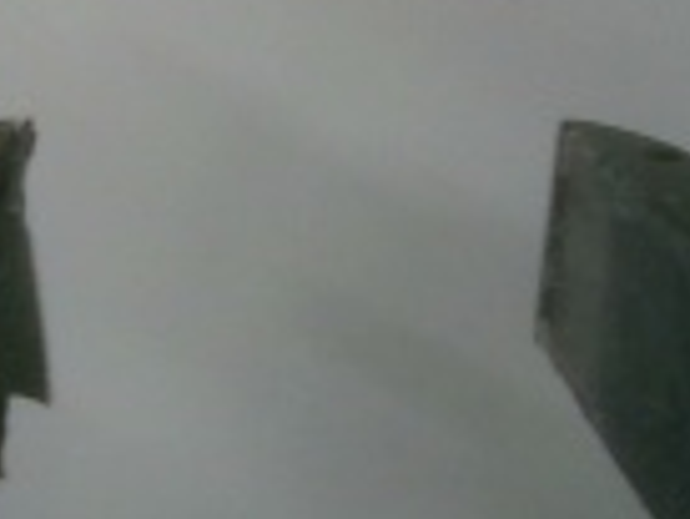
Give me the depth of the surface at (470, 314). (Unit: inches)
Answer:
approx. 6 in
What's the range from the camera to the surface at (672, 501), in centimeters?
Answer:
approx. 9 cm
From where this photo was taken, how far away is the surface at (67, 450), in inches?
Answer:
approx. 6 in
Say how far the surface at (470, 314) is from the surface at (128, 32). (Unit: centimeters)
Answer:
approx. 7 cm
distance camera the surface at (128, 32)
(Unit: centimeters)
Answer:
approx. 17 cm
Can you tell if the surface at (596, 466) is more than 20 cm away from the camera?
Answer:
no
